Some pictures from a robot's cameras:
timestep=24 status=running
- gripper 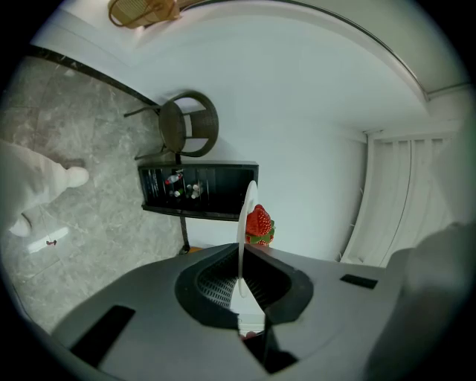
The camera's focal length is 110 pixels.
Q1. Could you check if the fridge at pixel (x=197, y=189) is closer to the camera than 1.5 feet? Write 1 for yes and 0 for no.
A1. 0

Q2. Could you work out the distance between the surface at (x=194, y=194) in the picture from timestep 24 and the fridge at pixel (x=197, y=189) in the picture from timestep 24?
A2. 0.2 feet

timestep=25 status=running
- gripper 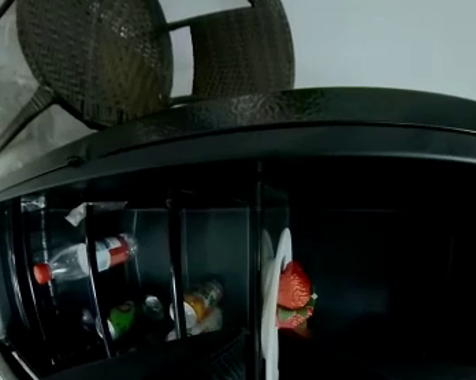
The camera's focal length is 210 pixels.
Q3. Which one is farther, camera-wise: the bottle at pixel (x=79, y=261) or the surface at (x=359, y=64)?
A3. The surface at (x=359, y=64)

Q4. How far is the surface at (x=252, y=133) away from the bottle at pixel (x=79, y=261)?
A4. 1.5 feet

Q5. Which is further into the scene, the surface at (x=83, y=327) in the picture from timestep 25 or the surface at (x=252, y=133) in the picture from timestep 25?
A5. The surface at (x=83, y=327) in the picture from timestep 25

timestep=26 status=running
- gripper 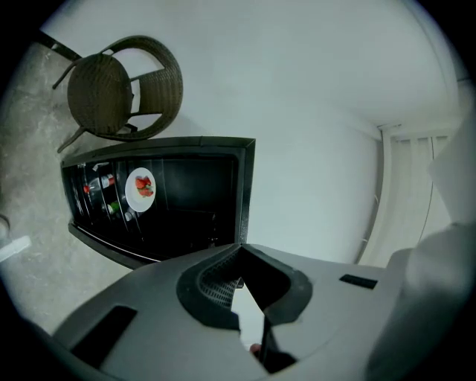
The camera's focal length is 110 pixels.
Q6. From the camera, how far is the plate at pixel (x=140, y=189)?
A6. 1.0 feet

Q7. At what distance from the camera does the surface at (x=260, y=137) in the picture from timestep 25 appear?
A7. 0.3 feet

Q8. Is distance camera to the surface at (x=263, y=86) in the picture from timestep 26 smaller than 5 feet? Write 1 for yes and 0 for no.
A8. 1

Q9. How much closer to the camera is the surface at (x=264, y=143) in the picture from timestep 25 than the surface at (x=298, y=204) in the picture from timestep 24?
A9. 4.2 feet

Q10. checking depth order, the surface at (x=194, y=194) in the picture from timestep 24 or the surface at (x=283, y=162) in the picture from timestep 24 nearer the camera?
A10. The surface at (x=194, y=194) in the picture from timestep 24

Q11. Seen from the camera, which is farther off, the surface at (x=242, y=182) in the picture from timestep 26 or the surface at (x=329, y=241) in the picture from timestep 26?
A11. The surface at (x=329, y=241) in the picture from timestep 26

